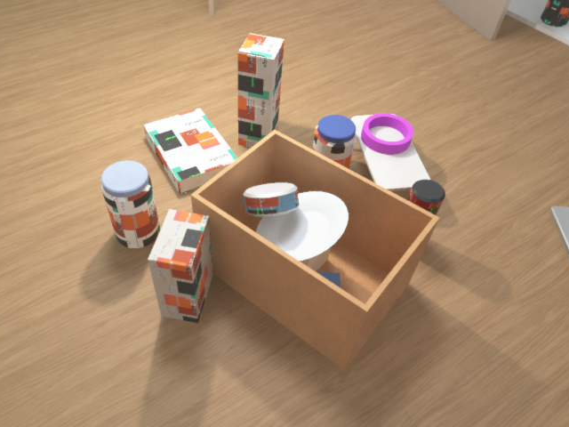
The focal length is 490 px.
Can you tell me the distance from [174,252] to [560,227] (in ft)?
2.340

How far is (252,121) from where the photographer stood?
39.13 inches

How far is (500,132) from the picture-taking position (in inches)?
44.68

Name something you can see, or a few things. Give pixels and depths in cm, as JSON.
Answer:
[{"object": "box", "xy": [182, 265], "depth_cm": 65.1}, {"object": "plate", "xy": [307, 225], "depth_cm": 76.9}, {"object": "jar", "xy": [335, 139], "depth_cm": 91.5}]

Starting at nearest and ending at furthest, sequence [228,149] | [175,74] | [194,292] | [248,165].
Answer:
1. [194,292]
2. [248,165]
3. [228,149]
4. [175,74]

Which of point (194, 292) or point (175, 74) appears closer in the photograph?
point (194, 292)

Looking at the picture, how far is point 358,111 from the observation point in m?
1.154

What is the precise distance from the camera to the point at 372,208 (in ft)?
2.557

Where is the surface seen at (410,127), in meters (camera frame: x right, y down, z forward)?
(0.243, -0.166, 0.969)

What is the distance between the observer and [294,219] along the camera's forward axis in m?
0.789

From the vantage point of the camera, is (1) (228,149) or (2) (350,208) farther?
(1) (228,149)

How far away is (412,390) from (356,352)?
0.309 feet

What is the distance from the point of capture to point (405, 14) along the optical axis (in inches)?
58.47

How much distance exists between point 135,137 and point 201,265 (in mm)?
455

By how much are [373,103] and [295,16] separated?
45.0 centimetres

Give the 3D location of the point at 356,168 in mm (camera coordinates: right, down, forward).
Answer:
(147, -93, 1024)

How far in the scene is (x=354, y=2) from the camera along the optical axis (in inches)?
59.92

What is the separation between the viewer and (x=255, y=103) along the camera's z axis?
959mm
